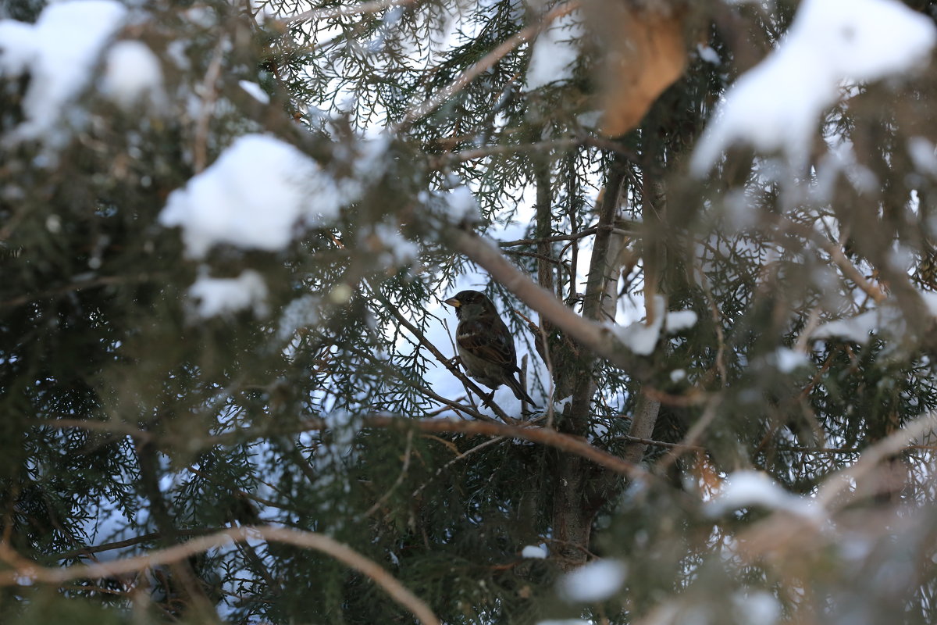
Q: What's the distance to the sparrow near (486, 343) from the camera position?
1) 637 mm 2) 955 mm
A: 2
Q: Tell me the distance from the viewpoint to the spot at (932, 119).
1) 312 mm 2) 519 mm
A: 2
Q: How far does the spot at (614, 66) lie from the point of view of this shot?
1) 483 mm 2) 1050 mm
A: 1
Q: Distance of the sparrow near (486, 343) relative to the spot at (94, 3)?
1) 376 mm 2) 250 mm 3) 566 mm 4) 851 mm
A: 3
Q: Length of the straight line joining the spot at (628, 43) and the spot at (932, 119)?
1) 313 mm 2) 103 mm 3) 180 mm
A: 3
